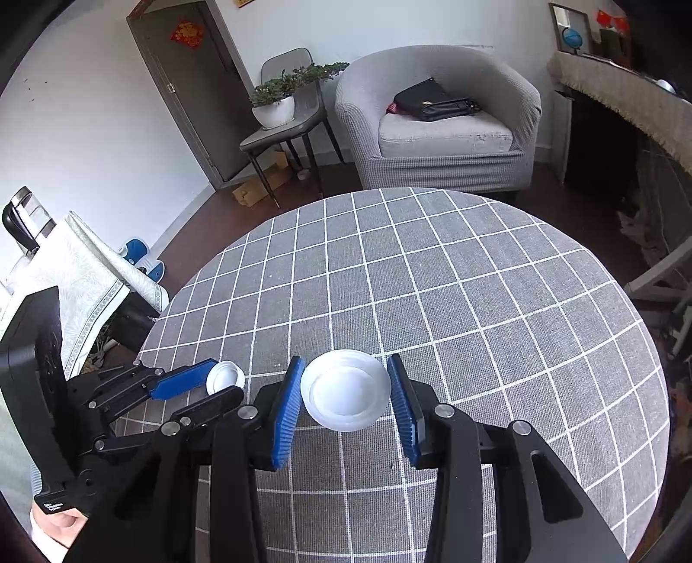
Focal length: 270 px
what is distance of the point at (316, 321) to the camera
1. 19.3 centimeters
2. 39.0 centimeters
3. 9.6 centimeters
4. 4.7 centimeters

1

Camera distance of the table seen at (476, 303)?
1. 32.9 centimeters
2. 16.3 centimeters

2

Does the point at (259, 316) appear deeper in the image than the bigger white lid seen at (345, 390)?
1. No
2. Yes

2

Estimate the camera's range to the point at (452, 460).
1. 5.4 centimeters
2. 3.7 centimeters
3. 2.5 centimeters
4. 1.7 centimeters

1

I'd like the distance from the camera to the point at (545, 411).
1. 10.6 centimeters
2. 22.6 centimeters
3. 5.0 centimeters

1

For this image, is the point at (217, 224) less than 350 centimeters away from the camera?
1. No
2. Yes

2

